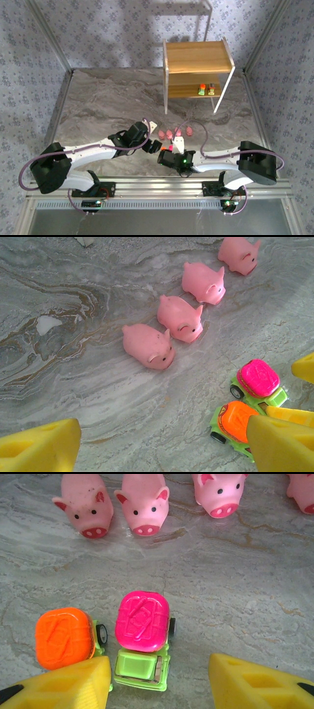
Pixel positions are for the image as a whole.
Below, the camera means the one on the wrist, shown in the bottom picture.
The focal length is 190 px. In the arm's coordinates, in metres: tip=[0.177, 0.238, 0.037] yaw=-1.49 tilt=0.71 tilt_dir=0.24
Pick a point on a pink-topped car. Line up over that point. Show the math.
Pink-topped car: at (142, 621)
Going straight down, the gripper lands at: (159, 663)
Error right in the image ≈ -0.006 m
Error up in the image ≈ 0.020 m
Image right, in the arm's axes = (cos(yaw), sin(yaw)) = (cos(-1.49), sin(-1.49)) = (0.081, -0.997)
Image up, in the arm's axes = (-sin(yaw), cos(yaw)) = (0.997, 0.081)
Move = error right * image right + error up * image up = -0.006 * (0.081, -0.997) + 0.020 * (0.997, 0.081) = (0.019, 0.008) m
New position = tip + move = (0.177, 0.238) + (0.019, 0.008) = (0.196, 0.246) m
Length of the move = sqrt(0.019^2 + 0.008^2) = 0.021 m
Lined up before the move (within 0.02 m)? 0.021 >= 0.02, so no
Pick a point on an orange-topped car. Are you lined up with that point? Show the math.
Orange-topped car: at (64, 635)
Going straight down, the gripper lands at: (159, 663)
Error right in the image ≈ -0.042 m
Error up in the image ≈ 0.013 m
Image right, in the arm's axes = (cos(yaw), sin(yaw)) = (cos(-1.49), sin(-1.49)) = (0.081, -0.997)
Image up, in the arm's axes = (-sin(yaw), cos(yaw)) = (0.997, 0.081)
Move = error right * image right + error up * image up = -0.042 * (0.081, -0.997) + 0.013 * (0.997, 0.081) = (0.010, 0.043) m
New position = tip + move = (0.177, 0.238) + (0.010, 0.043) = (0.187, 0.281) m
Length of the move = sqrt(0.010^2 + 0.043^2) = 0.044 m
Lined up (within 0.02 m)? 0.044 >= 0.02, so no
